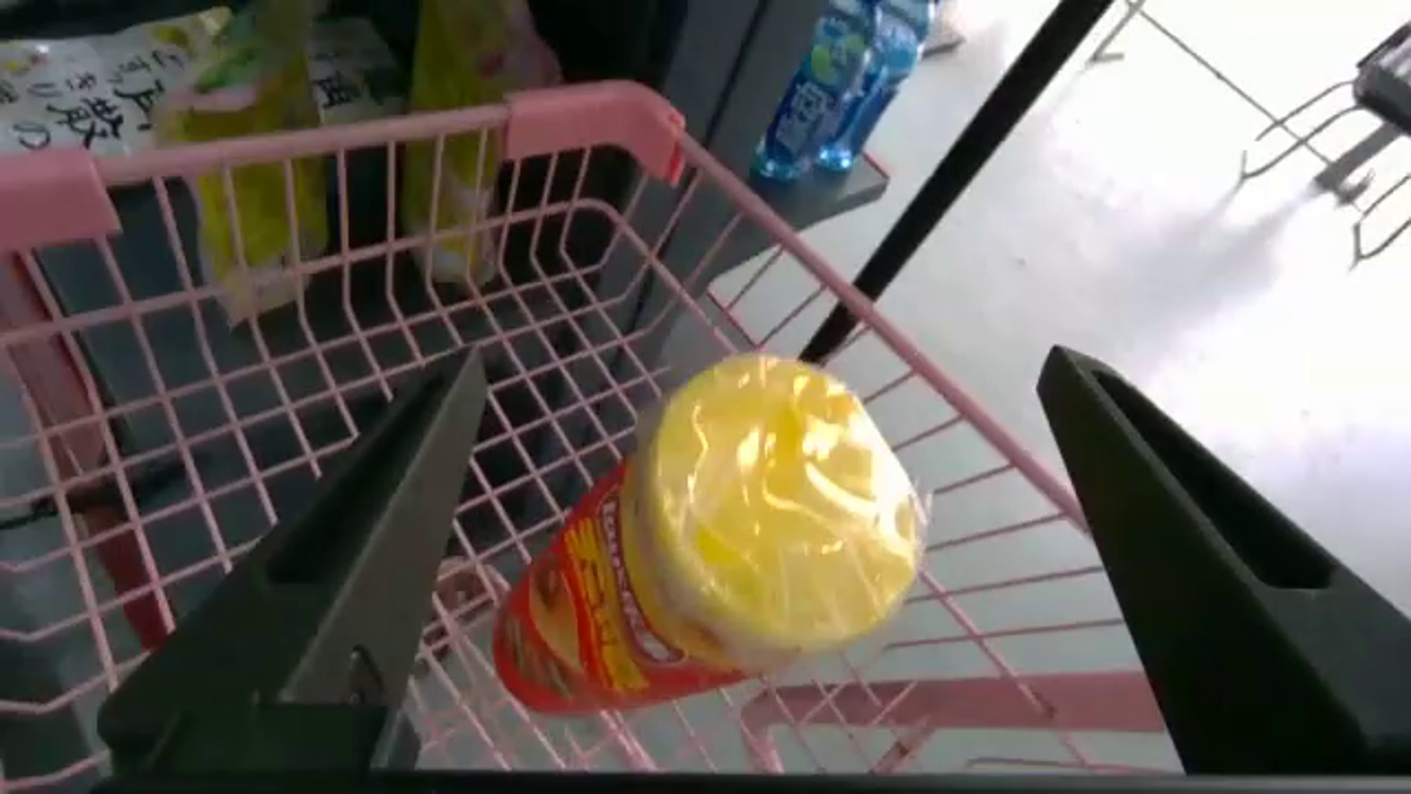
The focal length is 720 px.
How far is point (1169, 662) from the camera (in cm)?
8.5
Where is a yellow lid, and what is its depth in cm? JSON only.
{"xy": [785, 521], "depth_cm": 15.6}
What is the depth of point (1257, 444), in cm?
177.1
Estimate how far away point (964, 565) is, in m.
1.256
